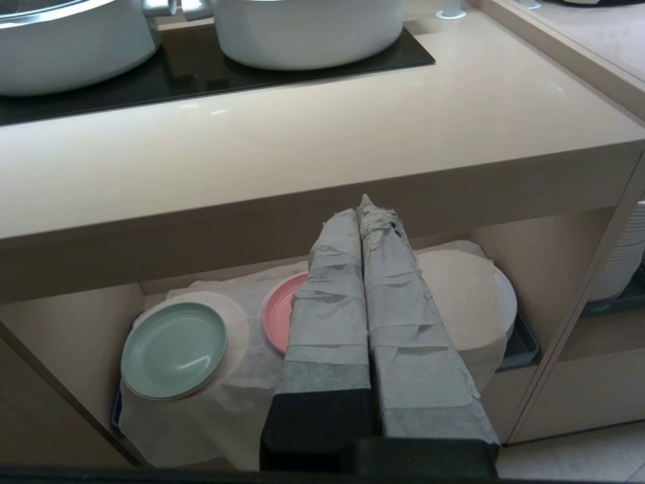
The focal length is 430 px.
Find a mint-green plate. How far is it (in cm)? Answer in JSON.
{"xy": [174, 351], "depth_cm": 78.7}
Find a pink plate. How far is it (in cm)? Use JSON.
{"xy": [278, 301], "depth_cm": 84.3}
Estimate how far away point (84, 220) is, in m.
0.43
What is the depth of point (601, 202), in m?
0.52
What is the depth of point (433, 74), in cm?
61.4
